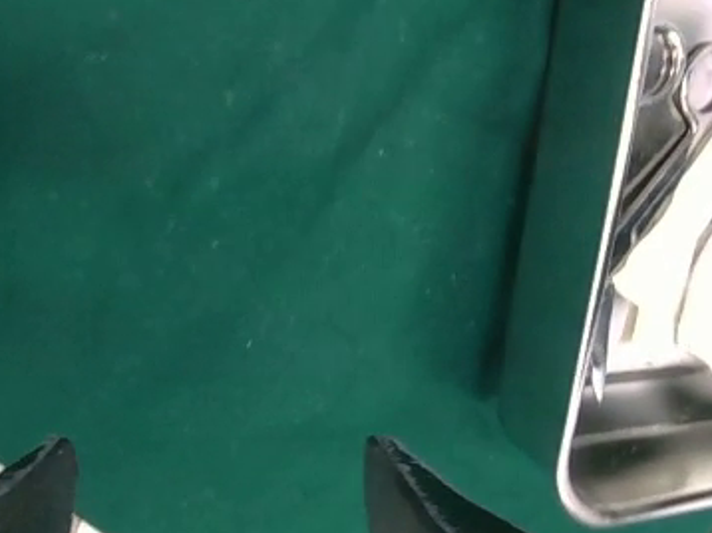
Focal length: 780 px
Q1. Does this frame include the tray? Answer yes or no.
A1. Yes

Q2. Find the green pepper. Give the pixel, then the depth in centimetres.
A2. I don't see a green pepper.

